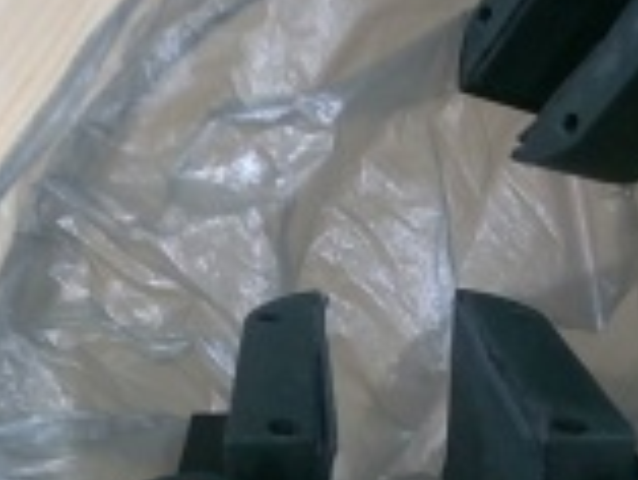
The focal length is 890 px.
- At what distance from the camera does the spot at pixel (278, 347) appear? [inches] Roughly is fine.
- Somewhere near 3in.
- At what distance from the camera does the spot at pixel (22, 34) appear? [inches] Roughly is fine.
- Somewhere near 17in.
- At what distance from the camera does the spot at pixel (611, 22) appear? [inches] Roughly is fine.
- Somewhere near 6in.
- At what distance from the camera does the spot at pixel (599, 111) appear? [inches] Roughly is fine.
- Somewhere near 5in.
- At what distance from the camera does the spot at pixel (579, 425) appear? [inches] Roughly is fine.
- Somewhere near 3in.
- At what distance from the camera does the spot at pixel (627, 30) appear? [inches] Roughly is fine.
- Somewhere near 5in.
